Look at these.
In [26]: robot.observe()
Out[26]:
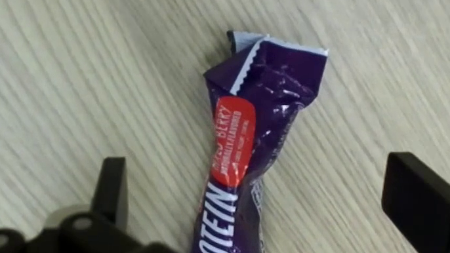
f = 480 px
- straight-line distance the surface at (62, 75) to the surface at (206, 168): 8 centimeters.
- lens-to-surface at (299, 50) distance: 20 centimeters.
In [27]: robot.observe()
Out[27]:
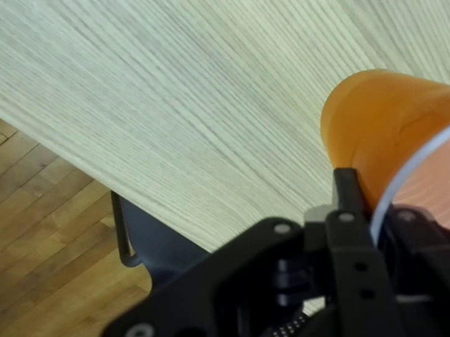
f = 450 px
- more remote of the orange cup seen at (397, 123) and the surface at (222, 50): The surface at (222, 50).
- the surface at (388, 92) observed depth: 18 centimeters.
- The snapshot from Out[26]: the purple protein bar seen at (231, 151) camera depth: 20 centimeters.
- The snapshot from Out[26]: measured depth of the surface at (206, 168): 24 centimeters.
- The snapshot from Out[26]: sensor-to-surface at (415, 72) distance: 24 centimeters.
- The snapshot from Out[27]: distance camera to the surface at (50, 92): 35 centimeters.
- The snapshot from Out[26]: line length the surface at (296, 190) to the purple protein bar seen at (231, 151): 6 centimeters.
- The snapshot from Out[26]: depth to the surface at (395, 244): 26 centimeters.
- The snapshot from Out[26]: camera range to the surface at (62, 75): 21 centimeters.
